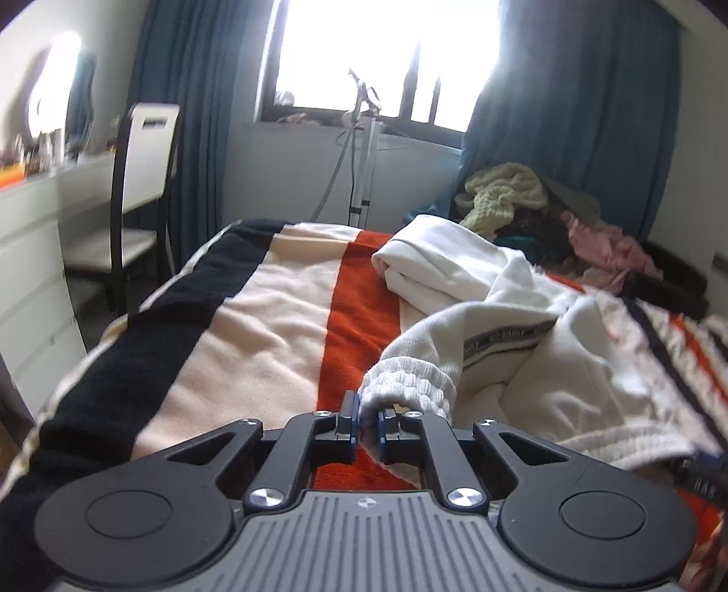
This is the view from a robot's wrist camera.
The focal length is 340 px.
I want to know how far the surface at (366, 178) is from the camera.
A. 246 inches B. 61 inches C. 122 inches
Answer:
B
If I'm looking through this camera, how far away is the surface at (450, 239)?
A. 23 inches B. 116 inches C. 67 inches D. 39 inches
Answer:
A
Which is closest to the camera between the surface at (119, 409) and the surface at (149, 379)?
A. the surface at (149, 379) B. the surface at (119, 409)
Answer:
B
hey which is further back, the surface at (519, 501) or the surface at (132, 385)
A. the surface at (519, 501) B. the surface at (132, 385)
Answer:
B
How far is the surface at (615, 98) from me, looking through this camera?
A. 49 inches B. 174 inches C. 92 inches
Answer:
A
